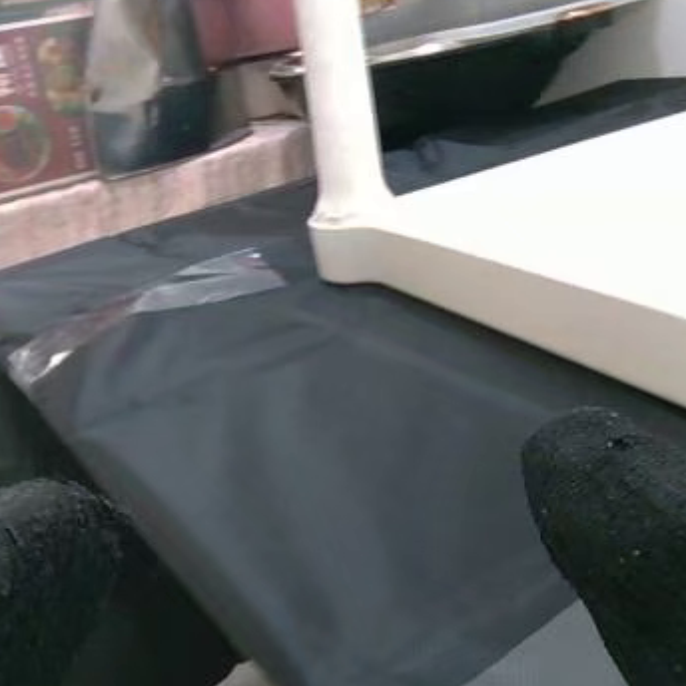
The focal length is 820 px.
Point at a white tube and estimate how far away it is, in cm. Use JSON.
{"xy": [340, 92], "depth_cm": 44.2}
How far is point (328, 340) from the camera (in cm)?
40.3
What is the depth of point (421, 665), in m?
0.206
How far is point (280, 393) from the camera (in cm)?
35.9
